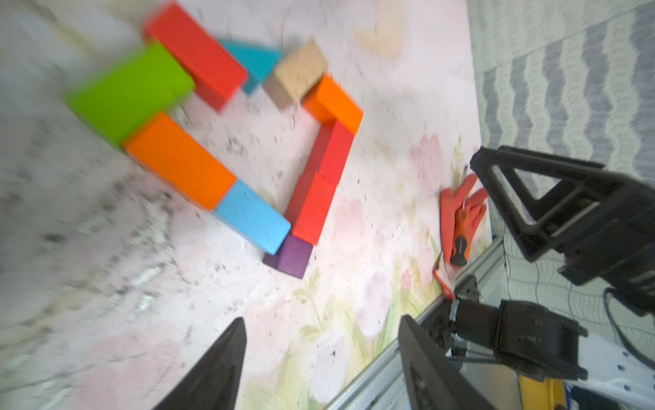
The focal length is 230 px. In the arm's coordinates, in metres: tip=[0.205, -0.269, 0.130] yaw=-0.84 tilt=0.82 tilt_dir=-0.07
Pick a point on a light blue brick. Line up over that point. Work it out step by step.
Light blue brick: at (253, 219)
Where the gripper would land: (231, 271)
Offset right in the image ≈ 0.008 m
Offset up in the image ≈ 0.041 m
Image right, in the arm's axes = (cos(yaw), sin(yaw)) = (cos(-0.84), sin(-0.84)) = (0.667, -0.745)
Image up, in the arm's axes = (-sin(yaw), cos(yaw)) = (0.745, 0.667)
Move = offset right × image right + offset up × image up = 0.008 × (0.667, -0.745) + 0.041 × (0.745, 0.667) = (0.036, 0.021) m
Target = tip + move = (0.205, -0.269) + (0.036, 0.021) = (0.241, -0.248) m
Length of the move = √(0.036² + 0.021²) = 0.042 m
Lined up already (within 0.02 m)? 0.042 ≥ 0.02, so no
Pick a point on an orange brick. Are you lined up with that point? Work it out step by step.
Orange brick: at (181, 159)
Where the gripper would land: (231, 271)
Offset right in the image ≈ -0.042 m
Offset up in the image ≈ 0.079 m
Image right, in the arm's axes = (cos(yaw), sin(yaw)) = (cos(-0.84), sin(-0.84)) = (0.667, -0.745)
Image up, in the arm's axes = (-sin(yaw), cos(yaw)) = (0.745, 0.667)
Move = offset right × image right + offset up × image up = -0.042 × (0.667, -0.745) + 0.079 × (0.745, 0.667) = (0.031, 0.084) m
Target = tip + move = (0.205, -0.269) + (0.031, 0.084) = (0.236, -0.185) m
Length of the move = √(0.031² + 0.084²) = 0.090 m
Lined up (within 0.02 m)? 0.090 ≥ 0.02, so no
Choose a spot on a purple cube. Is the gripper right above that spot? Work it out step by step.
Purple cube: at (290, 255)
Where the gripper would land: (231, 271)
Offset right in the image ≈ 0.041 m
Offset up in the image ≈ 0.013 m
Image right, in the arm's axes = (cos(yaw), sin(yaw)) = (cos(-0.84), sin(-0.84)) = (0.667, -0.745)
Image up, in the arm's axes = (-sin(yaw), cos(yaw)) = (0.745, 0.667)
Move = offset right × image right + offset up × image up = 0.041 × (0.667, -0.745) + 0.013 × (0.745, 0.667) = (0.037, -0.022) m
Target = tip + move = (0.205, -0.269) + (0.037, -0.022) = (0.242, -0.291) m
Length of the move = √(0.037² + (-0.022)²) = 0.043 m
Lined up (within 0.02 m)? 0.043 ≥ 0.02, so no
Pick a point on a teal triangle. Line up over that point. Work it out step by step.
Teal triangle: at (255, 62)
Where the gripper would land: (231, 271)
Offset right in the image ≈ 0.005 m
Offset up in the image ≈ 0.159 m
Image right, in the arm's axes = (cos(yaw), sin(yaw)) = (cos(-0.84), sin(-0.84)) = (0.667, -0.745)
Image up, in the arm's axes = (-sin(yaw), cos(yaw)) = (0.745, 0.667)
Move = offset right × image right + offset up × image up = 0.005 × (0.667, -0.745) + 0.159 × (0.745, 0.667) = (0.122, 0.102) m
Target = tip + move = (0.205, -0.269) + (0.122, 0.102) = (0.327, -0.167) m
Length of the move = √(0.122² + 0.102²) = 0.159 m
Lined up already (within 0.02 m)? 0.159 ≥ 0.02, so no
